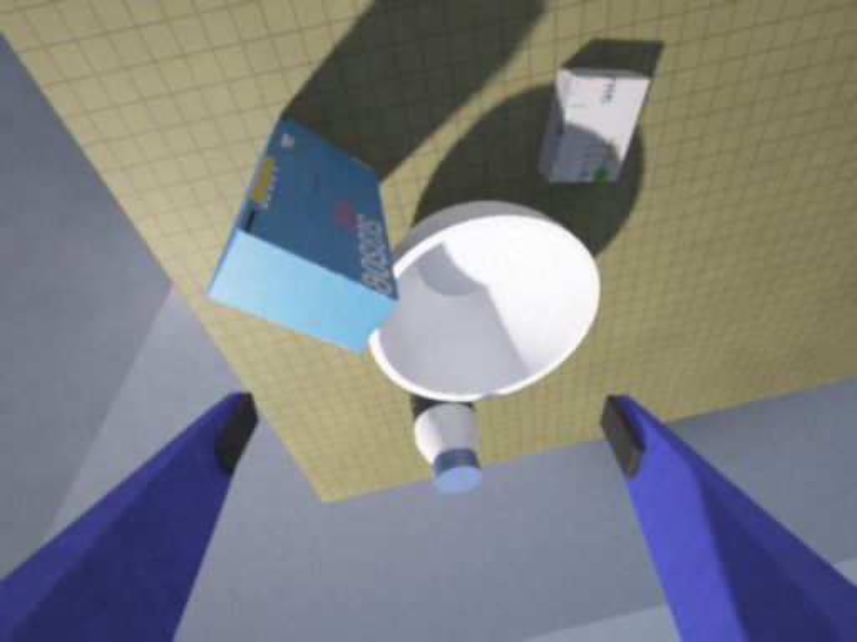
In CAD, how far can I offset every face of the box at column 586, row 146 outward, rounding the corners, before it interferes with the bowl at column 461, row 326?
0.022 m.
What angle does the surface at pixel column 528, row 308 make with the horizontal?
60 deg.
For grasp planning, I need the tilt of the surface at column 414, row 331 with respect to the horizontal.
61 deg.
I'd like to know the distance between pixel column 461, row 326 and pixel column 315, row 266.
0.177 m.
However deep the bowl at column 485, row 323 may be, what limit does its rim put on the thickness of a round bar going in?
0.120 m.
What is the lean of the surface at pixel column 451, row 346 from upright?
28 deg.
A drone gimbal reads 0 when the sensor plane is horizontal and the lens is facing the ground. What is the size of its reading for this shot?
41 deg.
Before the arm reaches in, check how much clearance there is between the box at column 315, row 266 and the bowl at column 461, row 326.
0.014 m.
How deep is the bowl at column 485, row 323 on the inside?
0.065 m.
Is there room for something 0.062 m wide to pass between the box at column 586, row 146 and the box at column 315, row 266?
Yes.
